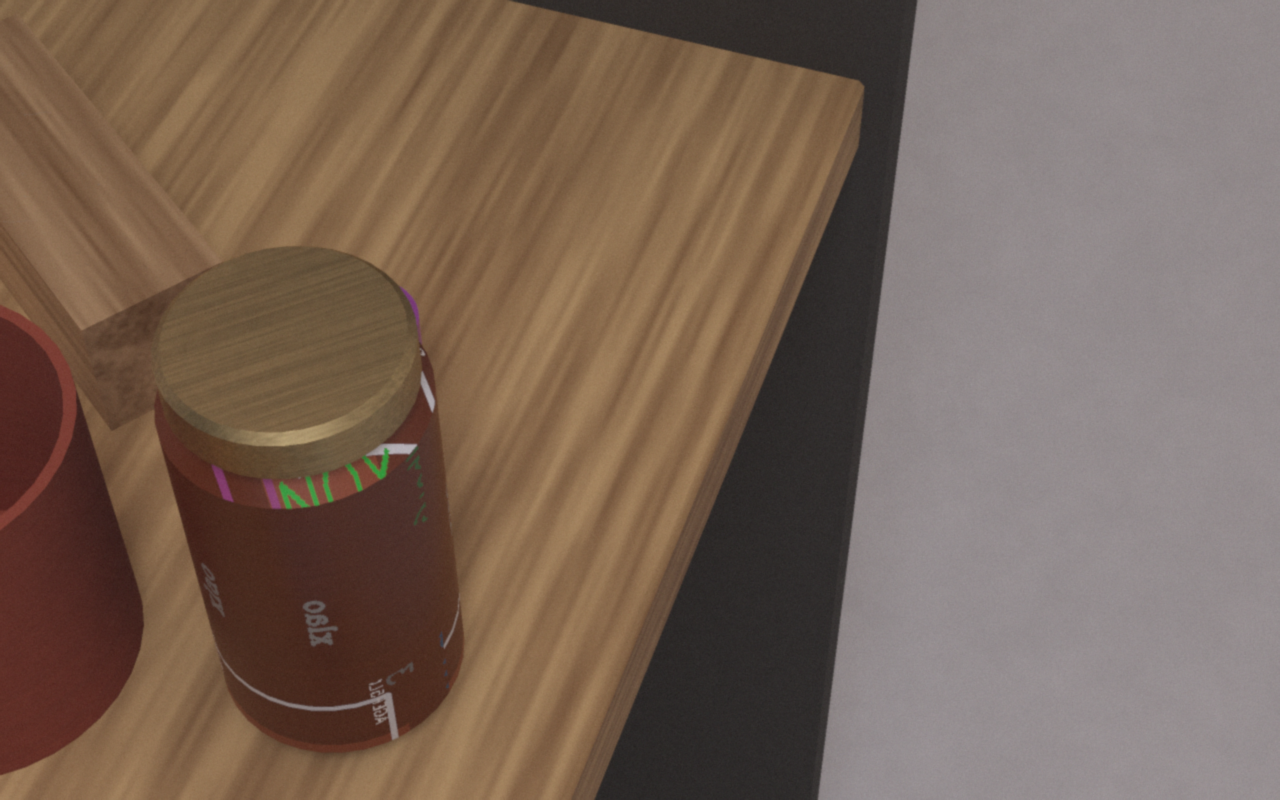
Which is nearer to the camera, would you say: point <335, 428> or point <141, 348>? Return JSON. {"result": "point <335, 428>"}
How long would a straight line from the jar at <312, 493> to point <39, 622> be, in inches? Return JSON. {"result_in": 3.6}
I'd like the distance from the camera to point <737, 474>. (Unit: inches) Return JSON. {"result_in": 34.4}
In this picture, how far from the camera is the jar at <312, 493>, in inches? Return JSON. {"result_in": 18.0}
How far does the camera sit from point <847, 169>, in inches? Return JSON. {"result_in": 27.9}
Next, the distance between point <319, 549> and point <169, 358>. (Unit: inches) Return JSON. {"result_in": 2.0}
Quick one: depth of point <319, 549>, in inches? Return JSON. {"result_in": 18.5}
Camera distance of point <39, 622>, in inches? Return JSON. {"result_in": 19.9}
